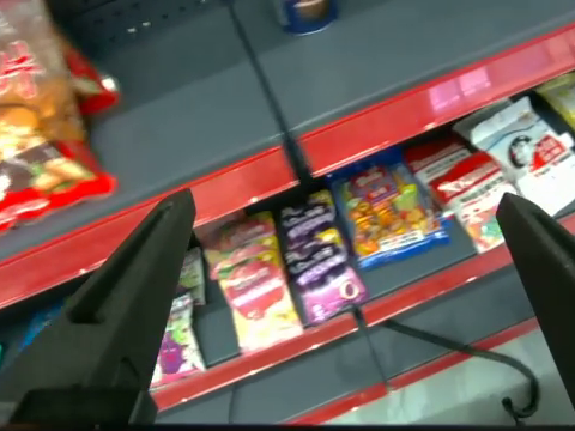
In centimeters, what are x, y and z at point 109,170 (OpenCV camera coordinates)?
(-17.1, -4.3, 39.5)

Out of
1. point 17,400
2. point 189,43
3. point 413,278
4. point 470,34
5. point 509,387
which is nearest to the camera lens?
point 17,400

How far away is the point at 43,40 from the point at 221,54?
6.69 inches

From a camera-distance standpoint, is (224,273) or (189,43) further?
(224,273)

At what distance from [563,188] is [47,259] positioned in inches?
30.05

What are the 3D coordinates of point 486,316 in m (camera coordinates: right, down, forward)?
(0.510, 0.260, 0.965)

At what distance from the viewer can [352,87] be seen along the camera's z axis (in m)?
0.35

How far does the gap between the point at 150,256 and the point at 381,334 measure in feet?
3.28

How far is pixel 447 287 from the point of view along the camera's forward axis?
2.202 ft

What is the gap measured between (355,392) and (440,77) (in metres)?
0.84

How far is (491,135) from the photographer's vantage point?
719 millimetres

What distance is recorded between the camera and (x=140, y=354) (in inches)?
3.51

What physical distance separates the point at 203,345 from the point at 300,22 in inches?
21.86

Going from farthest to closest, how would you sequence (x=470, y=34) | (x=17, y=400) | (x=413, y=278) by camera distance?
(x=413, y=278) > (x=470, y=34) > (x=17, y=400)

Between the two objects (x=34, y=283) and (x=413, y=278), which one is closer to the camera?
(x=34, y=283)

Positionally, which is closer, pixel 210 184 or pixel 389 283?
pixel 210 184

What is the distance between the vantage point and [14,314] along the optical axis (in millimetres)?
888

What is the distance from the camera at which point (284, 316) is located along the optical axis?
0.69 metres

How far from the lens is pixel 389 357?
976mm

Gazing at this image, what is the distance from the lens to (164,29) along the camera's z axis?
0.54 metres

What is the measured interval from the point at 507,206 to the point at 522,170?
67.0cm

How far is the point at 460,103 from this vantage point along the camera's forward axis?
0.35 metres

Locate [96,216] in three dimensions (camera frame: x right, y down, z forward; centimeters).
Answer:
(-16.8, 0.1, 36.2)
